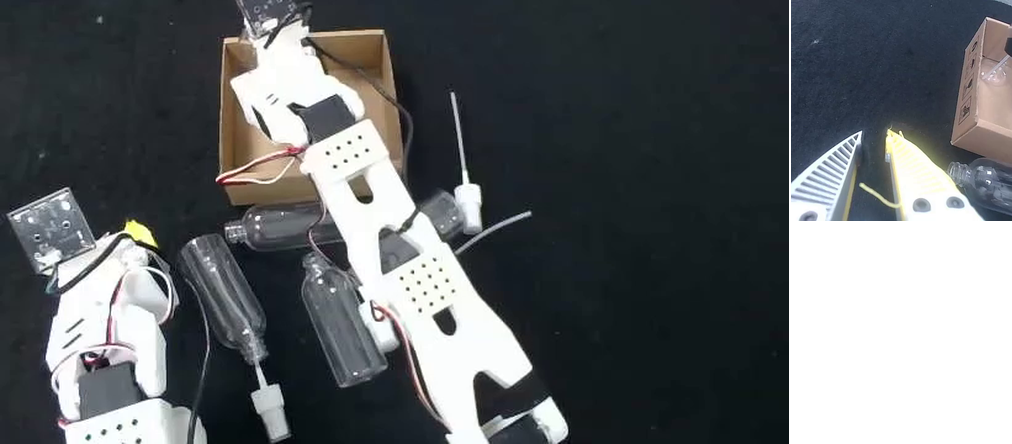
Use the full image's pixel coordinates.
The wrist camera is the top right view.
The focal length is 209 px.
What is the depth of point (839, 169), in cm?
10.2
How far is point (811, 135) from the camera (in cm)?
20.2
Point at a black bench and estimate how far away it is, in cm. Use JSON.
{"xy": [813, 69], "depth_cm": 24.3}
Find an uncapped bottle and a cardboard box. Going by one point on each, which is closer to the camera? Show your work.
Uncapped bottle: pixel (995, 184), depth ≈ 17.1 cm
Cardboard box: pixel (974, 102), depth ≈ 19.6 cm
Depths: 17.1 < 19.6
Closer to the camera: uncapped bottle
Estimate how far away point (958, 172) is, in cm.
17.6
